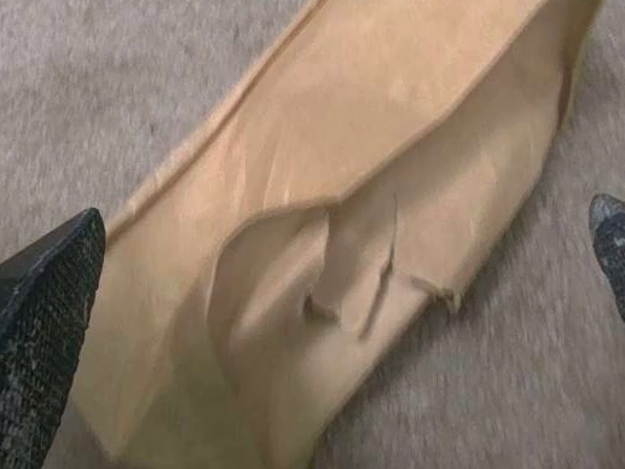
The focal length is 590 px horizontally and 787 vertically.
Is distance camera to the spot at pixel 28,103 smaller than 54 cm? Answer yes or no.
yes

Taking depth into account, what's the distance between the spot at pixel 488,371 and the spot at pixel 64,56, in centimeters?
roughly 23 cm

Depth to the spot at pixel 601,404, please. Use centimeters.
roughly 19 cm

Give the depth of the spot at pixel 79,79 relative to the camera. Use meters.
roughly 0.28 m

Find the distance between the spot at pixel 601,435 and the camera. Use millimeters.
roughly 190 mm

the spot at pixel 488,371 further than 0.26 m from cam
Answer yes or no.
no

